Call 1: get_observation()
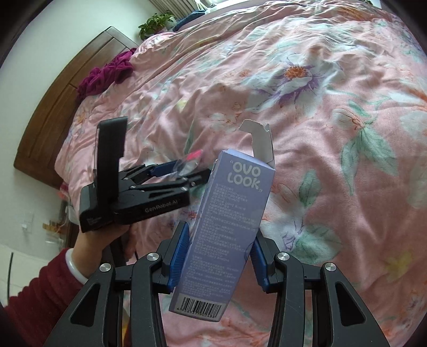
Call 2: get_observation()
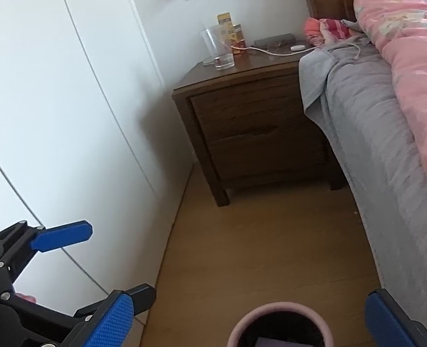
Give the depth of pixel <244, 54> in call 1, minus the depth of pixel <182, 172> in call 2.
-96.7 cm
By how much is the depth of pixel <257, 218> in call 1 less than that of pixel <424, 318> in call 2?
11.0 cm
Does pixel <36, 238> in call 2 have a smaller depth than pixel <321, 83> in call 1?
no
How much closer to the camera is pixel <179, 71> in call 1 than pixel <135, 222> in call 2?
43.1 cm
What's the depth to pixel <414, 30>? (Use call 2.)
around 39.8 cm
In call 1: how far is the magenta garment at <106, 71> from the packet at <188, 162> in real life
around 97.5 cm
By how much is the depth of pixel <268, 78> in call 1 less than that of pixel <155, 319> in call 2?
54.1 cm
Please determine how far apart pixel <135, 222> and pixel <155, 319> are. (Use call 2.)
around 30.7 cm
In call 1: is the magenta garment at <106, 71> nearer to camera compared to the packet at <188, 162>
no
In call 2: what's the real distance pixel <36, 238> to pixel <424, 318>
around 39.2 cm
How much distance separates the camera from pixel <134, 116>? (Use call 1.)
around 43.1 cm
